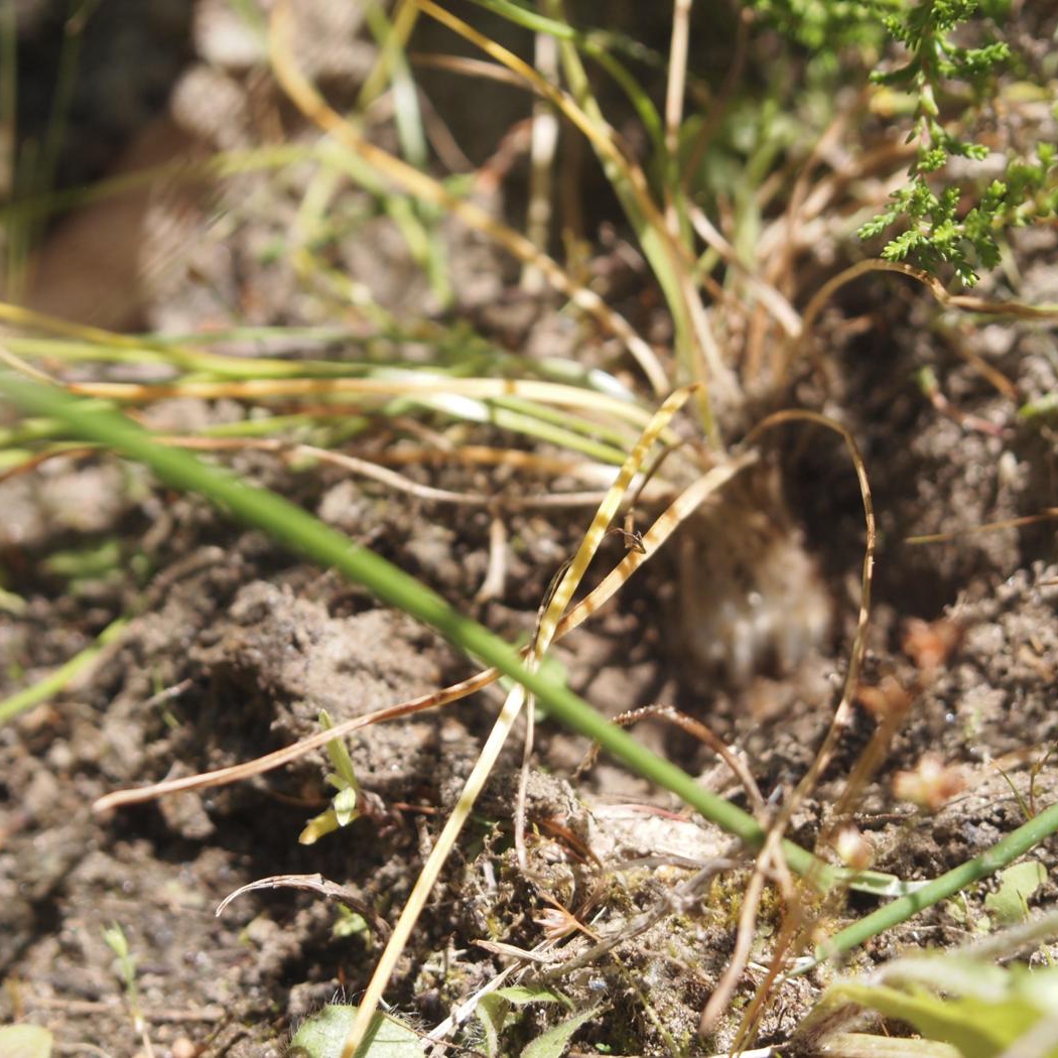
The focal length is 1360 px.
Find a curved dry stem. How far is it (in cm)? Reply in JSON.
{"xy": [466, 684], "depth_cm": 10.7}
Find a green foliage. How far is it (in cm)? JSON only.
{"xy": [341, 785], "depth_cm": 10.7}
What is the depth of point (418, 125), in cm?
16.5
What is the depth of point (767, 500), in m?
0.128
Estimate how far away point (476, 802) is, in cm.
10.8
